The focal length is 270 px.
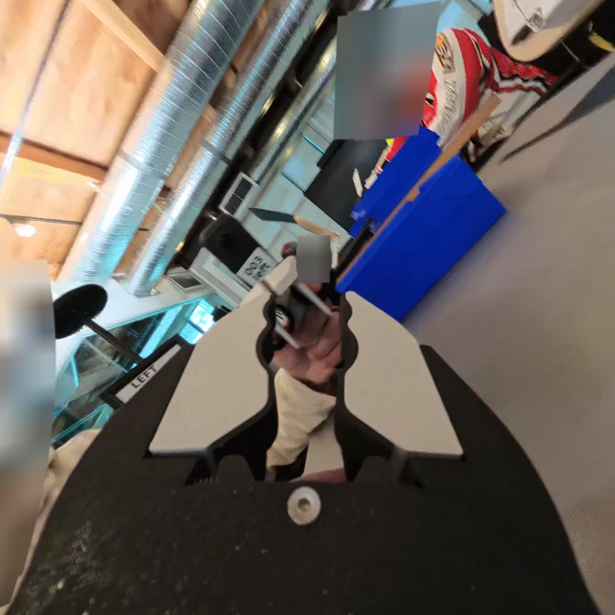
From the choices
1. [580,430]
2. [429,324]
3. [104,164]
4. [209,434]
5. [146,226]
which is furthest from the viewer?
[146,226]

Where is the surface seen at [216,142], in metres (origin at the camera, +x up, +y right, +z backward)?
(1.862, -1.030, -3.162)

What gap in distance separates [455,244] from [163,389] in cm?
40.3

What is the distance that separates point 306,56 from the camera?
4288mm

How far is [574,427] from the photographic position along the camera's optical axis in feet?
0.417

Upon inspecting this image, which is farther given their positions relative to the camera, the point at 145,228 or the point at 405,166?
the point at 145,228

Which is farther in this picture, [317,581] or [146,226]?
[146,226]

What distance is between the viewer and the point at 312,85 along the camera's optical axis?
13.625 feet

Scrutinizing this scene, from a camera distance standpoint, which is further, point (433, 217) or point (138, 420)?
point (433, 217)

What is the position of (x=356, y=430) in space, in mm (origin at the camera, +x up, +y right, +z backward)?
(-31, 12, -68)

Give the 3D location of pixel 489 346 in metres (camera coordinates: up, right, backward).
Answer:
(-0.031, 0.143, -0.216)

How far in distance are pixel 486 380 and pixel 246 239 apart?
0.829ft

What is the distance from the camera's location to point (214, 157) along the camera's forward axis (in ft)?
10.565

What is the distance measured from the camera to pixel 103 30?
2225 millimetres

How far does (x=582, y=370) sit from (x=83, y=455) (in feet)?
0.687

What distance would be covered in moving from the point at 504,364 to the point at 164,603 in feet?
0.715

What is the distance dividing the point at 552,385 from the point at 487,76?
117.0 centimetres

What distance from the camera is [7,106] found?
80.64 inches

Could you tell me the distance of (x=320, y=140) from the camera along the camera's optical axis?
495.4 cm

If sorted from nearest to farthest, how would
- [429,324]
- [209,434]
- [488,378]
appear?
1. [209,434]
2. [488,378]
3. [429,324]

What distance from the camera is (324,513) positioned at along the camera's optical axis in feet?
0.156

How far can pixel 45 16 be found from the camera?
1.920 meters

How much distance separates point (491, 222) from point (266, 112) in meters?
5.165
